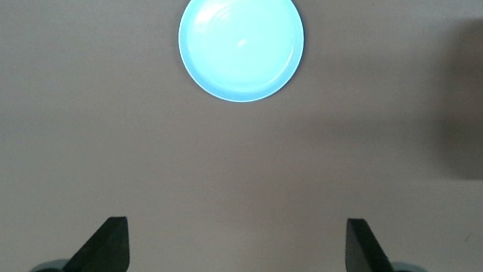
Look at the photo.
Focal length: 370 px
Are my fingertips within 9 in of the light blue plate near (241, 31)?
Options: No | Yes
No

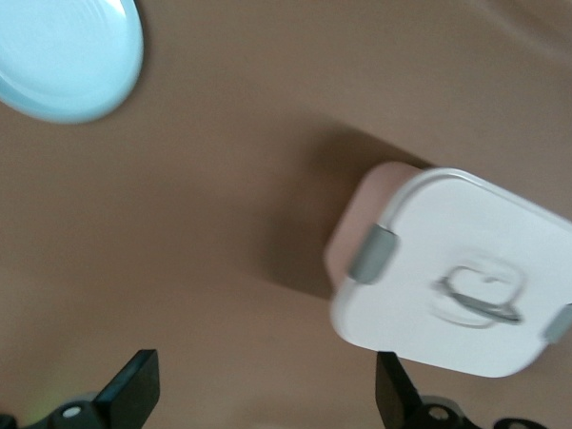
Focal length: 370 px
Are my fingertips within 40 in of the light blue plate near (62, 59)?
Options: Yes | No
Yes

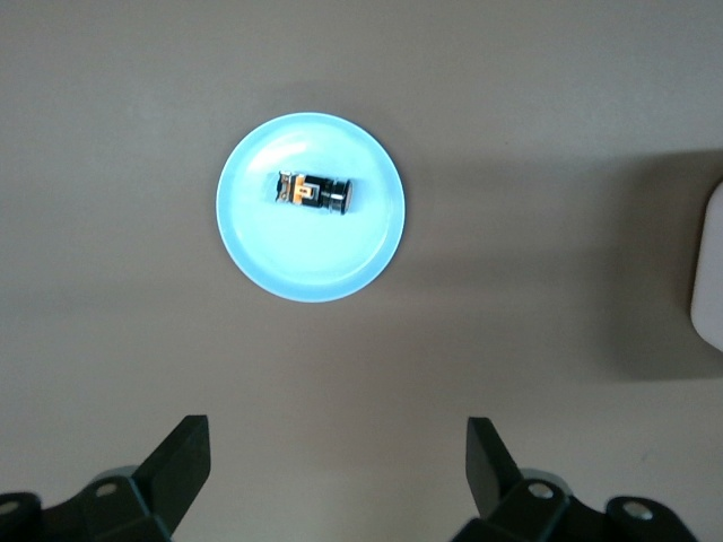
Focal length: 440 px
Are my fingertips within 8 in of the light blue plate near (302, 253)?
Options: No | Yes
No

